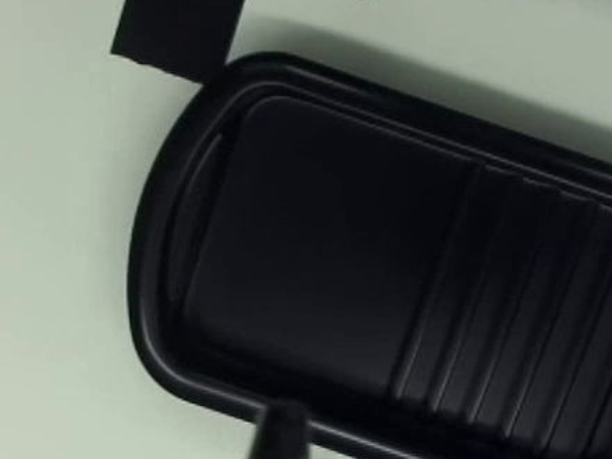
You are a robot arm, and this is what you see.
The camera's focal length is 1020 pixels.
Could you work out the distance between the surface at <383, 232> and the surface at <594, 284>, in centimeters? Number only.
9.8
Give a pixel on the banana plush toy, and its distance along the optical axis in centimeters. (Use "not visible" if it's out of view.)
not visible
